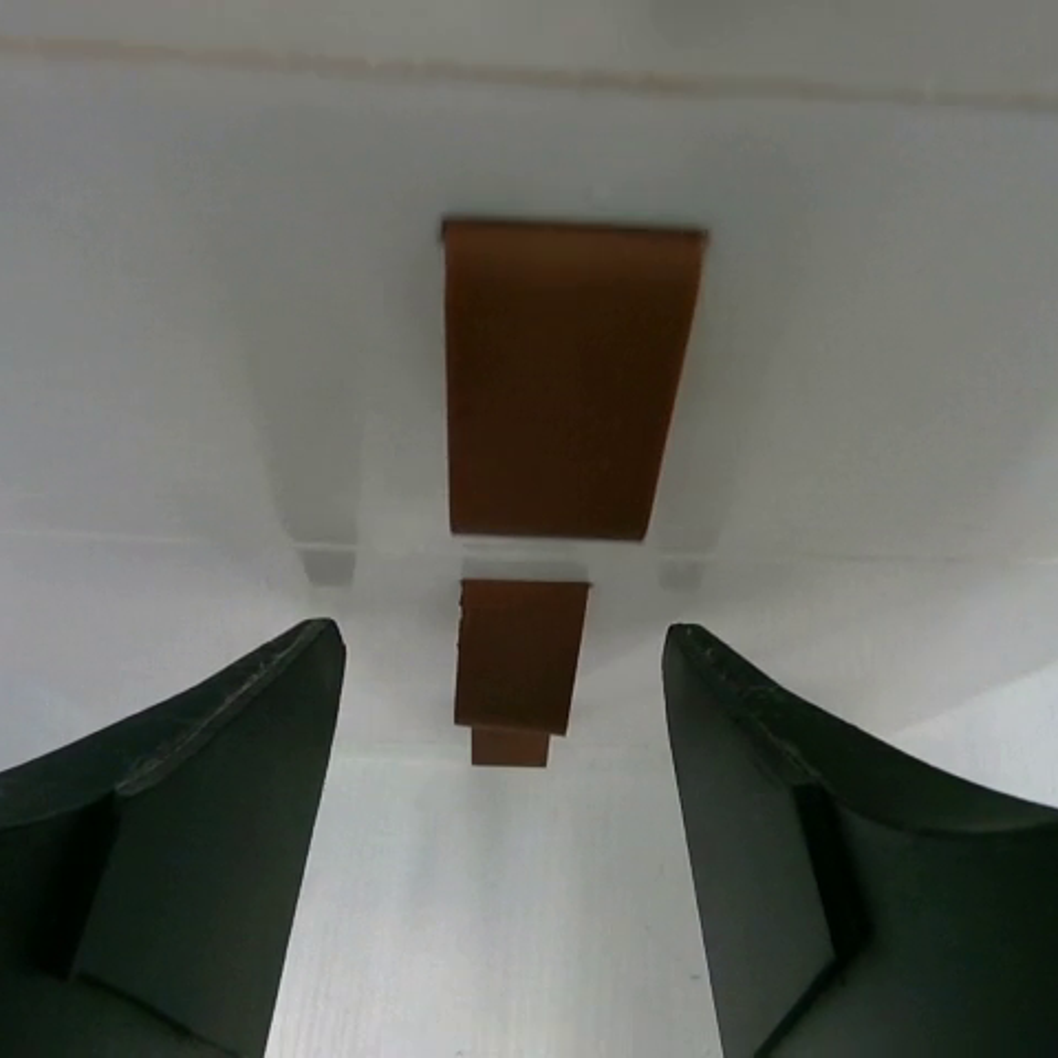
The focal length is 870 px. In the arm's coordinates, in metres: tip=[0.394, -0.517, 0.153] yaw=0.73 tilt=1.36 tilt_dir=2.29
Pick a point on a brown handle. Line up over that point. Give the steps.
Brown handle: pixel (523, 691)
Spot straight below the gripper: (501, 640)
Gap right in the image ≈ 0.004 m
Gap up in the image ≈ -0.008 m
Image right, in the arm's axes = (cos(yaw), sin(yaw)) = (cos(0.73), sin(0.73)) = (0.745, 0.667)
Image up, in the arm's axes = (-sin(yaw), cos(yaw)) = (-0.667, 0.745)
Move = gap right * image right + gap up * image up = 0.004 * (0.745, 0.667) + (-0.008) * (-0.667, 0.745) = (0.008, -0.003) m
New position = tip + move = (0.394, -0.517) + (0.008, -0.003) = (0.402, -0.520) m
Distance to move = sqrt(0.008^2 + (-0.003)^2) = 0.009 m
Lined up before the move (within 0.02 m)? 0.009 < 0.02, so yes
